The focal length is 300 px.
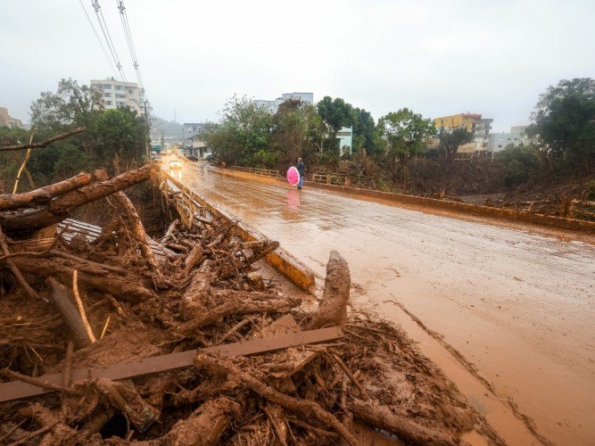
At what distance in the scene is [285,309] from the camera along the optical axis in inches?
129

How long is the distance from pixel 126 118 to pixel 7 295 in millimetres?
33497

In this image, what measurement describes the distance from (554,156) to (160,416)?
1816 inches

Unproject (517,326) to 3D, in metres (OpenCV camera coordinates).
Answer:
(2.75, 1.31, 3.95)

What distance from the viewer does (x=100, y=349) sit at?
244 centimetres

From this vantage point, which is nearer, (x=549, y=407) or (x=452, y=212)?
(x=549, y=407)

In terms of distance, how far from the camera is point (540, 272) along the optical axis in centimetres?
568

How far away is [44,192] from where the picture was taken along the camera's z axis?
3237 mm

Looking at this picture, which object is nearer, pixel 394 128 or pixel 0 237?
pixel 0 237

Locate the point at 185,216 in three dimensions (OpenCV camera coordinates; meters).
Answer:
(-3.95, -0.23, 10.07)

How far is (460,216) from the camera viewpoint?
10.7 metres

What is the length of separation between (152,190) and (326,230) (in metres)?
17.0

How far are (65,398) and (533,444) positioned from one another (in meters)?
3.44

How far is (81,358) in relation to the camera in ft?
7.64

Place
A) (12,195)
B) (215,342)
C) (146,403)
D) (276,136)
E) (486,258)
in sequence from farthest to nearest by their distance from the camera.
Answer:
1. (276,136)
2. (486,258)
3. (12,195)
4. (215,342)
5. (146,403)

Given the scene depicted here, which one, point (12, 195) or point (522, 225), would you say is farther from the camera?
point (522, 225)

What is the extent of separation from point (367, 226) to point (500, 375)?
6.28 meters

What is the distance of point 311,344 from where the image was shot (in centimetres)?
261

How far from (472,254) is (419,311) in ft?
10.3

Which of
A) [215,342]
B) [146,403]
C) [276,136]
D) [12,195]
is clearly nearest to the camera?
[146,403]

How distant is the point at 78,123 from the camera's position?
32.7 meters

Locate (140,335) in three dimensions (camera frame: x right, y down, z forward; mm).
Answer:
(-1495, 1072, 2702)

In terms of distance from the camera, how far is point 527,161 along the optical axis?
38979mm
